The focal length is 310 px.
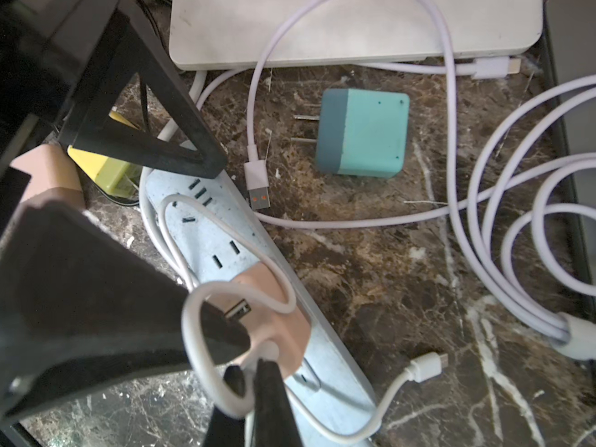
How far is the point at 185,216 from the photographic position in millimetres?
169

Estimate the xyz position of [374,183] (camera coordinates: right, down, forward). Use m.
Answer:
(0.044, -0.023, 0.194)

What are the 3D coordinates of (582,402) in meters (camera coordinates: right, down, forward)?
(0.142, 0.084, 0.186)

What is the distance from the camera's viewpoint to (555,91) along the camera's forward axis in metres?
0.174

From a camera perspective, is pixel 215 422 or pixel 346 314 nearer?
pixel 215 422

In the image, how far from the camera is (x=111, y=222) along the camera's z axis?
20.3 centimetres

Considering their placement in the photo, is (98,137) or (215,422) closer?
(215,422)

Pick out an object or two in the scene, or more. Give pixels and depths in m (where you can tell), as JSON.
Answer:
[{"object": "white cable", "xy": [383, 403]}, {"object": "pale-blue power strip", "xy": [207, 236], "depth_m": 0.168}, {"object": "pink charger", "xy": [282, 322], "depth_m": 0.120}]

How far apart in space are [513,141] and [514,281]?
0.072 meters

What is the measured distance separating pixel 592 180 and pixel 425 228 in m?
0.077

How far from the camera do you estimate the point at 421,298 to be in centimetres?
19.1

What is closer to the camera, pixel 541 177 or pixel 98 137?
pixel 98 137

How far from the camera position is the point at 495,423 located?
188 millimetres

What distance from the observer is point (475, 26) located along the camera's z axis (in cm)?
18.0

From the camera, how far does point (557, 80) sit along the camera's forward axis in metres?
0.178

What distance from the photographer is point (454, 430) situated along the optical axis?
18.9 cm

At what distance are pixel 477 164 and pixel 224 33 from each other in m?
0.163

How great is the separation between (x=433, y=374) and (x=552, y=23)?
0.185 metres
